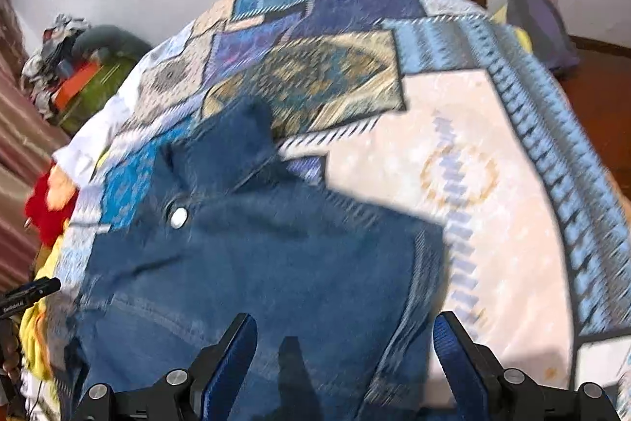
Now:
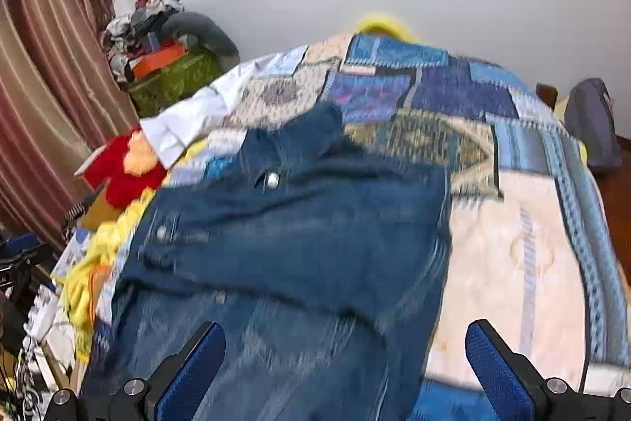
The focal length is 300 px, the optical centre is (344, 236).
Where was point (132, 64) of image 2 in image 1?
[53, 97]
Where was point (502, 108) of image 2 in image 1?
[406, 11]
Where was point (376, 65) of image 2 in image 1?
[263, 13]
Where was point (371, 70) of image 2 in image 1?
[259, 19]
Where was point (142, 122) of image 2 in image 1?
[57, 154]
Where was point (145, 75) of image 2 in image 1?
[67, 103]
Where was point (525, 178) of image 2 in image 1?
[443, 77]
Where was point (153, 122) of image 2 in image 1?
[66, 150]
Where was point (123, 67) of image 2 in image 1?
[47, 103]
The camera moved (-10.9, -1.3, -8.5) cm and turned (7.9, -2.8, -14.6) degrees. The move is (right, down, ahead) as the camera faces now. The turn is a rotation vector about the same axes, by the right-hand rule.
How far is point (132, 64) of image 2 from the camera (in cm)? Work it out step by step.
Match in image 1: (53, 97)
Lens distortion: too large to triangulate
Estimated depth ~ 119.7 cm
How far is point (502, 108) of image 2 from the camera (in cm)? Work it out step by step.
Match in image 1: (406, 11)
Lens distortion: too large to triangulate
Estimated depth ~ 46.7 cm
